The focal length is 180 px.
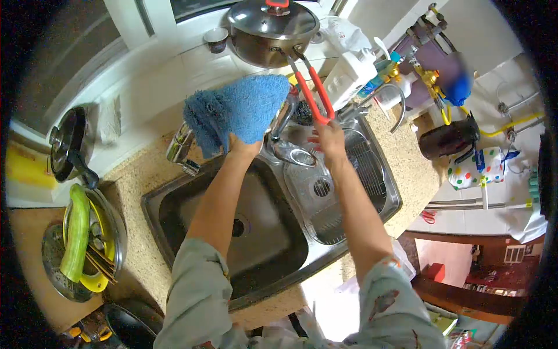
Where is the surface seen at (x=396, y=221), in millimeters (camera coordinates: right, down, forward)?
(400, 157, 508)

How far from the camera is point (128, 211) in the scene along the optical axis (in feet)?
1.219

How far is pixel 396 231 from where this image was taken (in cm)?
50.8

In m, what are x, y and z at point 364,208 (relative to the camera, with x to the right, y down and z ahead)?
(0.160, 0.063, 0.307)

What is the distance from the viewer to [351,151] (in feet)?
1.987

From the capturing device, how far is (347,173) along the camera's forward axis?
32.9 cm

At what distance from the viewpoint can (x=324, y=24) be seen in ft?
1.228

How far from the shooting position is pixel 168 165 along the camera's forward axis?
40.3cm

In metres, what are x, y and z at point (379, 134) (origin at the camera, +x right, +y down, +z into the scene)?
(0.349, -0.144, 0.548)

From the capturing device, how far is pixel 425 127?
1.889 ft

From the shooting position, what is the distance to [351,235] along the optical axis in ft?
1.026

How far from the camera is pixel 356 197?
0.316 m
